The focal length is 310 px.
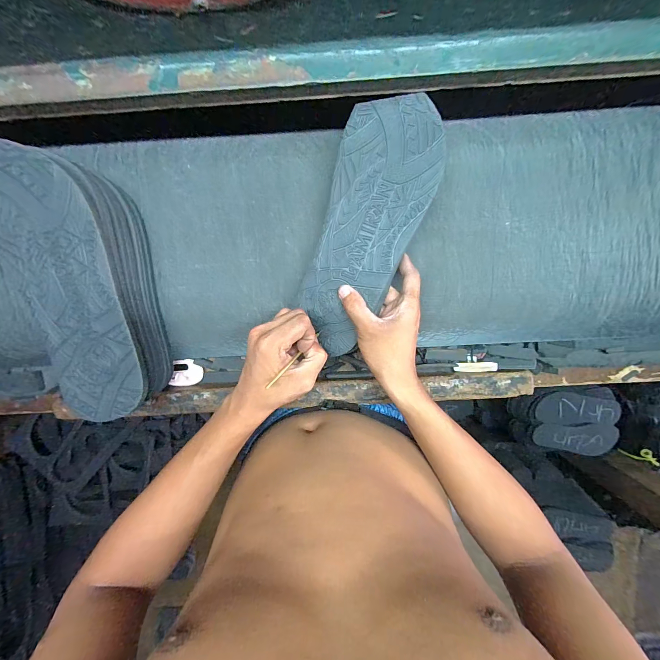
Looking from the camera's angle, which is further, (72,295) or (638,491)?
(638,491)

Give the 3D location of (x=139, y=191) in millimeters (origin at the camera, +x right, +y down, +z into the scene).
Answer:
(-242, -176, 392)

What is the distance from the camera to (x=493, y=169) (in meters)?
0.382

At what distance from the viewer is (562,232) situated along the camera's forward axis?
0.390m

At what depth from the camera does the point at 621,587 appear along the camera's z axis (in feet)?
4.878

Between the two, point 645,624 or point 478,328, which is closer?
point 478,328

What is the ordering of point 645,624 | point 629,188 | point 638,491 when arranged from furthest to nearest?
point 645,624 > point 638,491 > point 629,188

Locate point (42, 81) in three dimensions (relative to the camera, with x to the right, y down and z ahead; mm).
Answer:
(-272, -235, 291)

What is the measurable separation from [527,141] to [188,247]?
0.444 m

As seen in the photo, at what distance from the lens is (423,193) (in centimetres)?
31.9

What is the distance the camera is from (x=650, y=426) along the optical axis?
110.2 cm

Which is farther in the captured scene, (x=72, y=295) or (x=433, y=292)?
(x=433, y=292)

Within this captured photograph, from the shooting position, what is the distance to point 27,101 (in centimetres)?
29.2

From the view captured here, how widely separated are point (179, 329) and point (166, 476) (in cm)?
18.0

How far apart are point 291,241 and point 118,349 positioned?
23.6cm

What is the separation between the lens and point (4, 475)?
3.208 feet

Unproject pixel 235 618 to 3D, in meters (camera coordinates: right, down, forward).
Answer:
(-0.058, 0.176, 0.188)

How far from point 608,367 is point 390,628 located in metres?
0.482

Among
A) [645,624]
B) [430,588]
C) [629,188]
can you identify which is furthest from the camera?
[645,624]

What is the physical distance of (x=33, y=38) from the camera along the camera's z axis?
253mm

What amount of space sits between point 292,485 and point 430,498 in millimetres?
144

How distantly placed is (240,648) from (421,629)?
107mm

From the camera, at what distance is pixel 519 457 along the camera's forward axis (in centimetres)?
111.0
